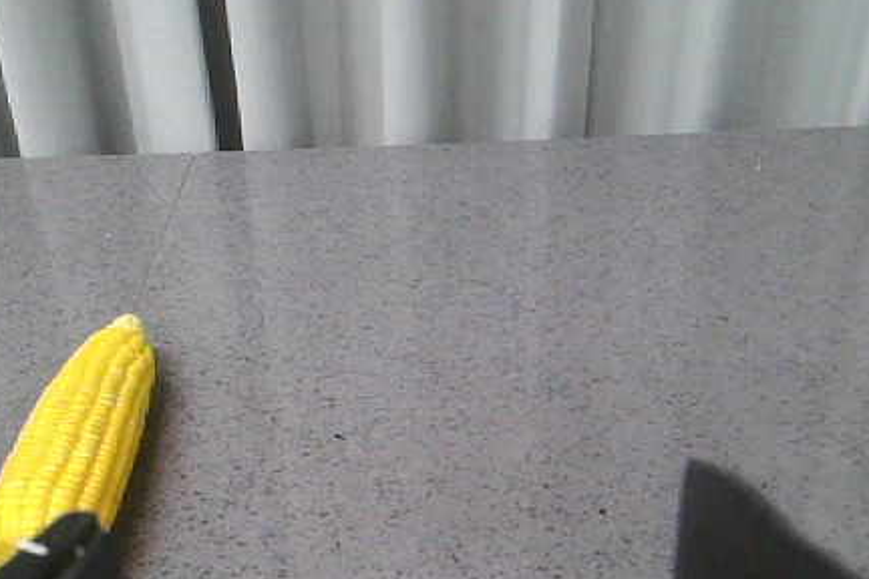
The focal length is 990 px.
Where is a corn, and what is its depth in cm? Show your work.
Position in the image: (71, 459)
Edges: (22, 429), (126, 481)
Size in the image = sqrt((126 - 22)^2 + (481 - 429)^2) = 116 px
Real size: about 4.8 cm
Depth = focal length * real size / size in the image = 990 * 4.8 / 116 = 41.0 cm
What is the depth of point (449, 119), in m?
0.79
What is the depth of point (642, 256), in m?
0.61
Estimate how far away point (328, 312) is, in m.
0.57
